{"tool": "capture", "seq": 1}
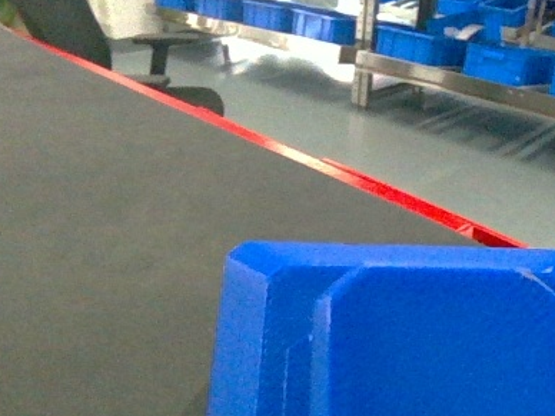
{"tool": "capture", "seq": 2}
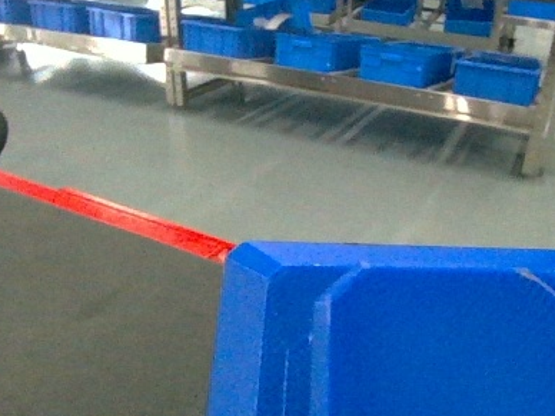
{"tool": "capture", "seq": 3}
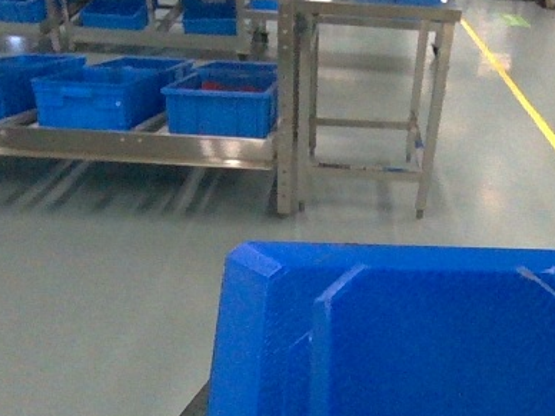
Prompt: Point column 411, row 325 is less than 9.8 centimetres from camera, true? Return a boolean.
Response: True

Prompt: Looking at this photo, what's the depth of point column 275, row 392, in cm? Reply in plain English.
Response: Roughly 6.2 centimetres from the viewpoint.

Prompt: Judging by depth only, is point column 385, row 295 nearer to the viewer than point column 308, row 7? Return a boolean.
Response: True

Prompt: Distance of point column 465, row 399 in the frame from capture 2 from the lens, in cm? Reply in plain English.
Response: 6.1 centimetres.

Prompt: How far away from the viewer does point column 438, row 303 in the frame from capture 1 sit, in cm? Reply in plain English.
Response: 6.4 centimetres or so.

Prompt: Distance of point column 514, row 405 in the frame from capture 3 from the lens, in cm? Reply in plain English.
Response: The camera is 6.0 centimetres from point column 514, row 405 in the frame from capture 3.

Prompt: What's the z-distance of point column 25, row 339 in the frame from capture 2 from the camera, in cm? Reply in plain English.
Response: That's 42.8 centimetres.

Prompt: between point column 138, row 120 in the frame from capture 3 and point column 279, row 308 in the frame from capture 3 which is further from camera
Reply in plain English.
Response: Point column 138, row 120 in the frame from capture 3 is further.

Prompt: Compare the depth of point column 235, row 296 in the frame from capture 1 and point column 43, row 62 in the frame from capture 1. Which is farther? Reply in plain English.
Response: The more distant is point column 43, row 62 in the frame from capture 1.

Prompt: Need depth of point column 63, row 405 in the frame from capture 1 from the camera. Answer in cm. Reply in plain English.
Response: About 36.5 centimetres.

